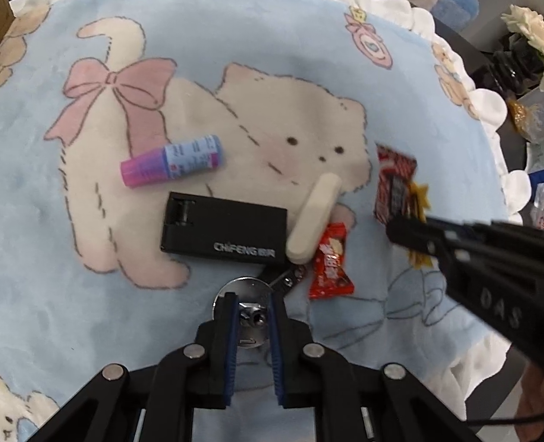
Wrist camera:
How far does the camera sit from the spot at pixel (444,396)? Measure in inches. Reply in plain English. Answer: Looking through the camera, the spot at pixel (444,396) is about 6.5 inches away.
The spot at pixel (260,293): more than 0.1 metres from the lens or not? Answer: yes
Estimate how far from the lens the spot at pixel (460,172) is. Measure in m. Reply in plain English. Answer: In camera coordinates, the spot at pixel (460,172) has a depth of 0.233 metres.
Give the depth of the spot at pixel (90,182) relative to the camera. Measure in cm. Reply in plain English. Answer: The depth of the spot at pixel (90,182) is 12.6 centimetres.
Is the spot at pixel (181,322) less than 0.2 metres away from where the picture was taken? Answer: yes
